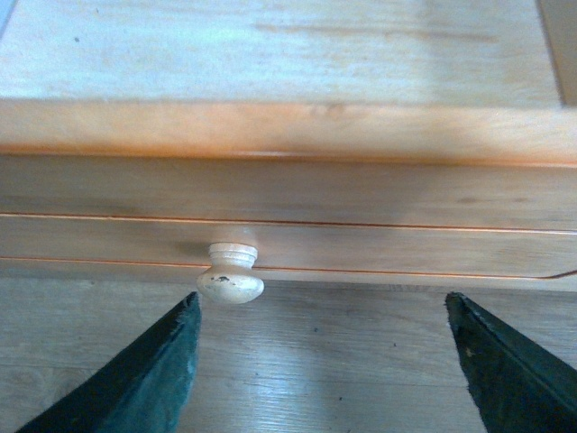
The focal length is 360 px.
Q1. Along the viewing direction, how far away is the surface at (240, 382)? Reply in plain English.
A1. Seen from the camera, the surface at (240, 382) lies at a depth of 452 mm.

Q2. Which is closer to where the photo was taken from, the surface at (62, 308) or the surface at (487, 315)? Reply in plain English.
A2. Comparing how far the surface at (62, 308) and the surface at (487, 315) are from the camera, the nearer is the surface at (487, 315).

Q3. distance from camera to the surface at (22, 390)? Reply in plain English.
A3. The camera is separated from the surface at (22, 390) by 459 mm.

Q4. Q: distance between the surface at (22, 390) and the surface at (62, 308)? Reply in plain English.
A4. Taking depth into account, the surface at (22, 390) and the surface at (62, 308) are 107 mm apart.

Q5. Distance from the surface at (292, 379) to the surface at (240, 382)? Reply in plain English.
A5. Between the surface at (240, 382) and the surface at (292, 379), the distance is 67 mm.

